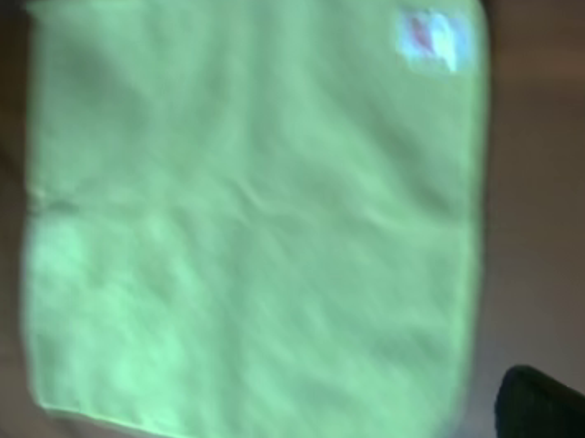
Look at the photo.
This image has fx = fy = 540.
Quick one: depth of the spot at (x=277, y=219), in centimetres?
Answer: I'd say 31.7 centimetres.
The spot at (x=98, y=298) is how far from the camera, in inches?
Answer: Its depth is about 14.2 inches.
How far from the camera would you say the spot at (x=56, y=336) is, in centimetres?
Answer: 37.5 centimetres or so.
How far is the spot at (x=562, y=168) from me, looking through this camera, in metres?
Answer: About 0.272 metres.
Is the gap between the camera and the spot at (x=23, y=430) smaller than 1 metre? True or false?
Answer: true
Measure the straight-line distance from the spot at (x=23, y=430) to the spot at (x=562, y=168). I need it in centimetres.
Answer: Looks like 40.4 centimetres.
